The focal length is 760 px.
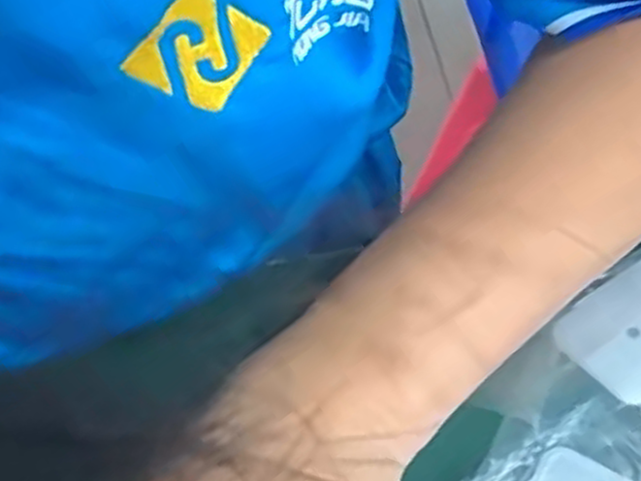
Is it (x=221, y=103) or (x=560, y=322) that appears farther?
(x=560, y=322)

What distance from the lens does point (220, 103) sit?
17.1 cm

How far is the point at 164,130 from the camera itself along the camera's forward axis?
171 millimetres

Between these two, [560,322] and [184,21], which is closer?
[184,21]

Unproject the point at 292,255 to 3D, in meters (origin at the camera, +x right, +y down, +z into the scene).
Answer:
(-0.009, 0.005, 0.244)

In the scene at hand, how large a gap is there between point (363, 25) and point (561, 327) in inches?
5.51

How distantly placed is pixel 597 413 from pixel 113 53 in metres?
0.19

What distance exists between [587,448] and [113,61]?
18.9 cm

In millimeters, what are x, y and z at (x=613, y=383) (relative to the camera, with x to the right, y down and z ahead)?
(101, 49, 257)

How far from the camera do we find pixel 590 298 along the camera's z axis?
0.27m

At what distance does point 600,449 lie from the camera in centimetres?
24.5

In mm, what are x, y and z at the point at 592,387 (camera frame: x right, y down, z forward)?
(93, 50, 256)

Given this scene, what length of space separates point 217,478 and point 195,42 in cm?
10.7

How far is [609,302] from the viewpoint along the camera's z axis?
271 mm

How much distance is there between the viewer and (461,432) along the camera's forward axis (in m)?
0.25

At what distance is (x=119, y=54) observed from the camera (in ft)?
0.51

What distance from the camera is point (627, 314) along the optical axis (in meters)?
0.27

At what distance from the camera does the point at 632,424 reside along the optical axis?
0.25m

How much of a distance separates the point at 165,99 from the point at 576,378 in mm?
172

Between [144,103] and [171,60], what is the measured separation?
0.037 ft
